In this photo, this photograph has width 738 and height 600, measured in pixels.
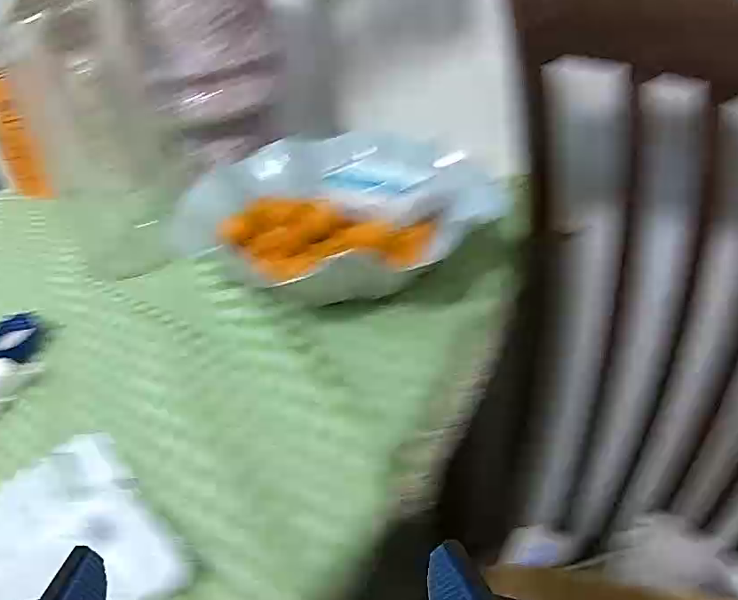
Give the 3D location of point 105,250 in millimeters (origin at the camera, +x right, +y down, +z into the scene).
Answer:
(-211, -47, 409)

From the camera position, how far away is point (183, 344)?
13.33 inches

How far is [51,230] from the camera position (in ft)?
1.769

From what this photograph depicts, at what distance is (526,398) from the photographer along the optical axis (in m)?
0.445

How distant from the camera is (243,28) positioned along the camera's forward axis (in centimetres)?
40.0

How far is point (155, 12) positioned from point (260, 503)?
1.218 feet

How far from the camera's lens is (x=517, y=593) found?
24.8 centimetres

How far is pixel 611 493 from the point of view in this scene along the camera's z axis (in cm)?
45.3

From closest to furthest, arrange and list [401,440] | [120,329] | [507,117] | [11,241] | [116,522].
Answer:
[116,522] < [401,440] < [120,329] < [507,117] < [11,241]

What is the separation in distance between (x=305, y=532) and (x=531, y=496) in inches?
13.95

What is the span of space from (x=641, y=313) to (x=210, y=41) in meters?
0.384

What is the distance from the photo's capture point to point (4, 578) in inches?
7.69

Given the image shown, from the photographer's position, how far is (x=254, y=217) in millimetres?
398

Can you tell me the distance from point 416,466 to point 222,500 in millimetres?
100

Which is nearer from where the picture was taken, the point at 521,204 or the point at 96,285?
the point at 521,204

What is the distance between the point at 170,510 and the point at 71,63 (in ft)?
1.042

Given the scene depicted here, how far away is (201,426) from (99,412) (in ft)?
0.240

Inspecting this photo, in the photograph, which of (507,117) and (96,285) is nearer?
(96,285)

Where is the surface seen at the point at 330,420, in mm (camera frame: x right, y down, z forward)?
(-19, 62, 276)

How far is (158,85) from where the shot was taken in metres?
0.402

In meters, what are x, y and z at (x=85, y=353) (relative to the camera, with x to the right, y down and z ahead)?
(-0.197, 0.032, 0.345)

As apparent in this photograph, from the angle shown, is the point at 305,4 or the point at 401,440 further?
the point at 305,4

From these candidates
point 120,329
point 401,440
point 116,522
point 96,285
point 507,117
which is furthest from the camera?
point 507,117
